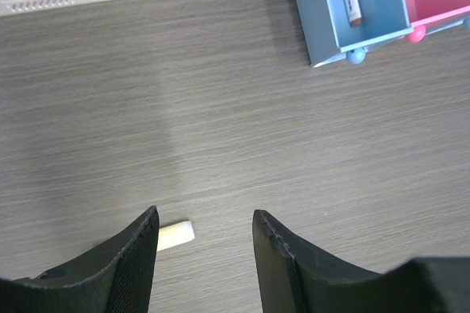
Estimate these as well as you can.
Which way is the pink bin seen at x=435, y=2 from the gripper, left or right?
Right, judging by the image.
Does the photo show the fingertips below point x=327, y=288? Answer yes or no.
No.
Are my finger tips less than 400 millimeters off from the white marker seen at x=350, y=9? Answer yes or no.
yes
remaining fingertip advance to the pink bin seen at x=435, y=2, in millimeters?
285 millimeters ahead.
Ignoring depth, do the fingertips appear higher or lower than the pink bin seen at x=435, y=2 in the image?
The fingertips are lower in the image.
